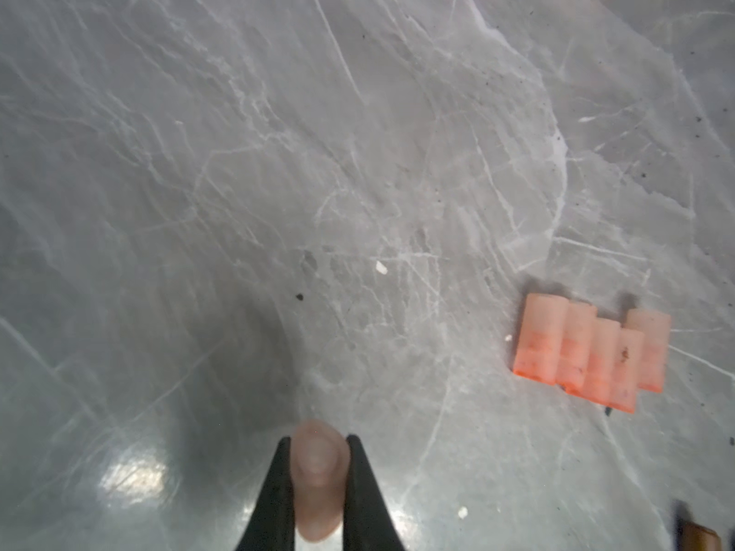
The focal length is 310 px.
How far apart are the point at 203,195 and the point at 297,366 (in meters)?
0.069

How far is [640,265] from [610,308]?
0.105ft

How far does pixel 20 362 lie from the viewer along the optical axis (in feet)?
0.267

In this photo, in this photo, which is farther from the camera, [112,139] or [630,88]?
[630,88]

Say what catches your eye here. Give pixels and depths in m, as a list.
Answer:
- pale pink cap (319, 476): 0.075 m

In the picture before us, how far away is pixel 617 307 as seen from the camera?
0.179 m

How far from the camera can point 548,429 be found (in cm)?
15.7

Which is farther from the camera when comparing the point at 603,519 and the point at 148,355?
the point at 603,519

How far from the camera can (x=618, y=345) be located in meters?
0.160

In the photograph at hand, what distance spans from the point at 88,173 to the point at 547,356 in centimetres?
18.9

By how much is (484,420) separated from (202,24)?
7.47 inches

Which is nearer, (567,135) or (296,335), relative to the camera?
(296,335)

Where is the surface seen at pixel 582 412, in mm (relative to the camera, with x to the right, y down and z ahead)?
(103, 63, 166)

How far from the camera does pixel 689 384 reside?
19.6 cm

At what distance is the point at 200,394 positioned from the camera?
0.330ft

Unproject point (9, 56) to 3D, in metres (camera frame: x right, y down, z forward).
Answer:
(-0.116, -0.067, 0.085)

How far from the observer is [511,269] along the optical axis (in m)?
0.155

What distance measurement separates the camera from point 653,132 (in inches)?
7.85
